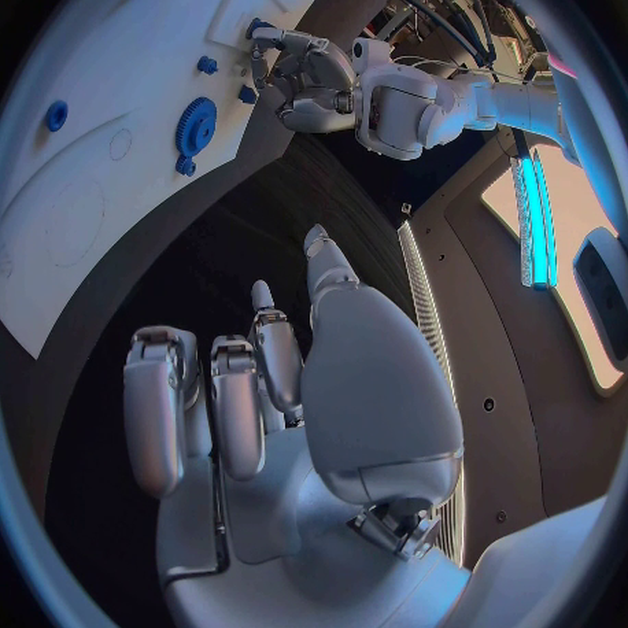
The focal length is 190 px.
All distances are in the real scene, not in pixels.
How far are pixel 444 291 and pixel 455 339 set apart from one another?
1.425ft

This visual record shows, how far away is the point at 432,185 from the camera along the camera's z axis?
82.19 inches

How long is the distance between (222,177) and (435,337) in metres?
1.723

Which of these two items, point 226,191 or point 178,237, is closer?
point 178,237

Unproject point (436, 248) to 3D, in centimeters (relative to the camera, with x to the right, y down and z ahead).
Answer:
(139.7, -59.9, 178.6)

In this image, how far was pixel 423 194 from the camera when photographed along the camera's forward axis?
2.172 meters

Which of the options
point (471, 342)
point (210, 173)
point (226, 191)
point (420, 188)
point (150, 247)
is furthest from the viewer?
point (420, 188)

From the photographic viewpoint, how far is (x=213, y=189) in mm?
323

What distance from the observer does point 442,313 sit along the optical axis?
57.62 inches

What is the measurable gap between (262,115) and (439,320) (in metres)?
1.759

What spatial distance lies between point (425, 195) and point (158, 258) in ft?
9.806

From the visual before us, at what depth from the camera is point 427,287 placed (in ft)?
5.623

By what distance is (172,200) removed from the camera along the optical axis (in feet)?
0.679

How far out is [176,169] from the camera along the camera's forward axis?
167 millimetres

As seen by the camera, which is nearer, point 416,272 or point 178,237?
point 178,237

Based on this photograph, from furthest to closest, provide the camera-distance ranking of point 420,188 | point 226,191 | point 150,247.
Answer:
point 420,188 → point 226,191 → point 150,247

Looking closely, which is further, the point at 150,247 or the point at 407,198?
the point at 407,198

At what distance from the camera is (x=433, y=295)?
1.610m

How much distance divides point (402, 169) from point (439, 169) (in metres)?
0.582

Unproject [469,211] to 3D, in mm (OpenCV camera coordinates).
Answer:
(1789, -949, 1555)

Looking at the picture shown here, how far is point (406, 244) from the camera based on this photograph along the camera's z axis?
217.8 centimetres

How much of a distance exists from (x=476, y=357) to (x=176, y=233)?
1747mm

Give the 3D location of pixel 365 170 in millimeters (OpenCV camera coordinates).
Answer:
(680, -1519, 2114)
